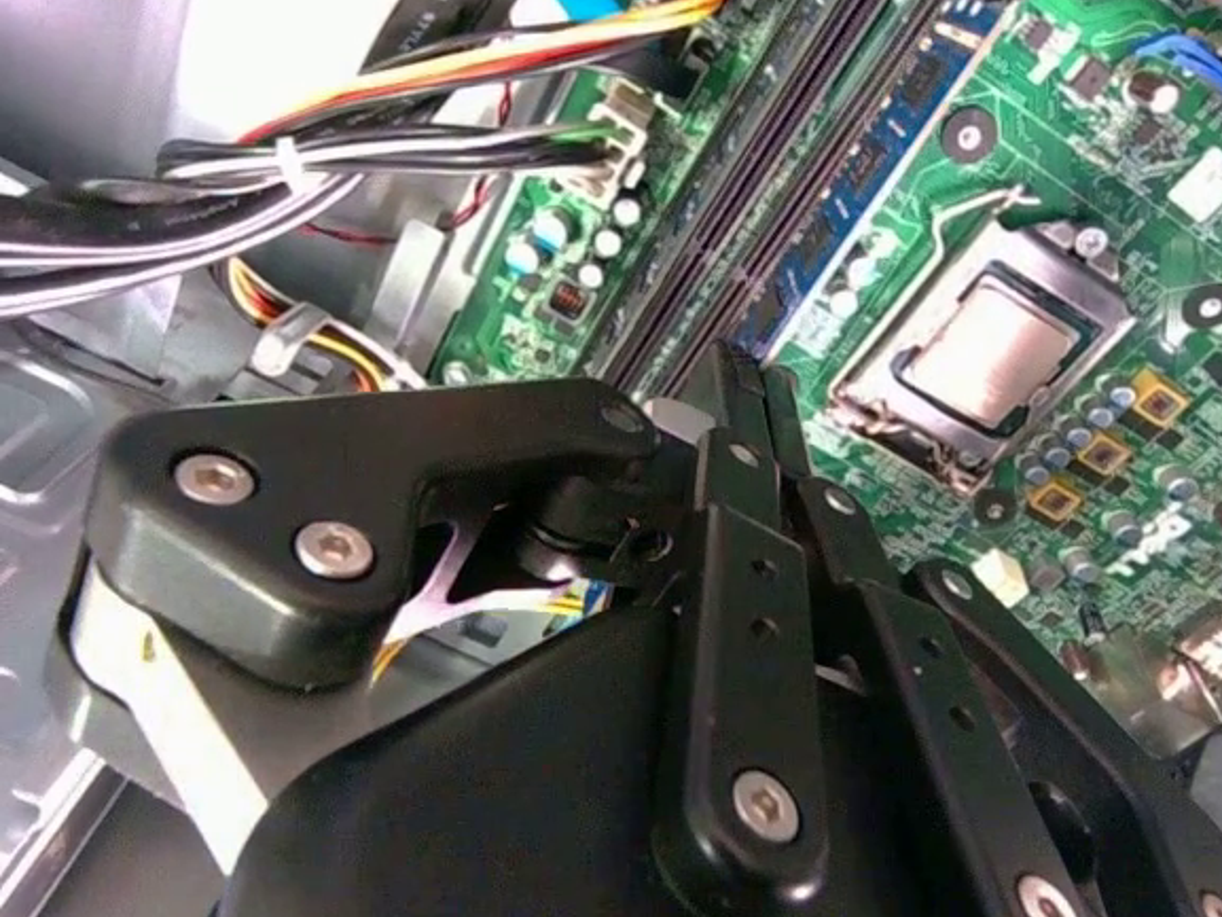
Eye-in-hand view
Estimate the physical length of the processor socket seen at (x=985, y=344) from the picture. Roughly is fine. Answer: Judging from the image, the processor socket seen at (x=985, y=344) is about 7 cm long.
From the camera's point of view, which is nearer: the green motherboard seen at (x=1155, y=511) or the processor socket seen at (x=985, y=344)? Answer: In the depth comparison of the green motherboard seen at (x=1155, y=511) and the processor socket seen at (x=985, y=344), the closer one is the processor socket.
